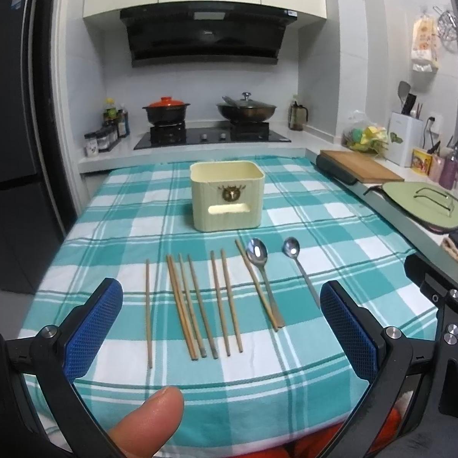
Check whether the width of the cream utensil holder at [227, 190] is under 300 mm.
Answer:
Yes.
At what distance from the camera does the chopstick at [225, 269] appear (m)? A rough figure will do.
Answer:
The camera is 0.42 m from the chopstick at [225, 269].
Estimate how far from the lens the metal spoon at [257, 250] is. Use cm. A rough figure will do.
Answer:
It's roughly 45 cm from the lens.
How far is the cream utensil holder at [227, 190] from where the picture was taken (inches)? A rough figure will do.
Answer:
Its depth is about 19 in.
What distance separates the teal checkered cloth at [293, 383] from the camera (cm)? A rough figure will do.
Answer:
Approximately 23 cm.
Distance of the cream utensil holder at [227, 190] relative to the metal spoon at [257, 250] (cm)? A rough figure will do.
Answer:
It's about 14 cm.
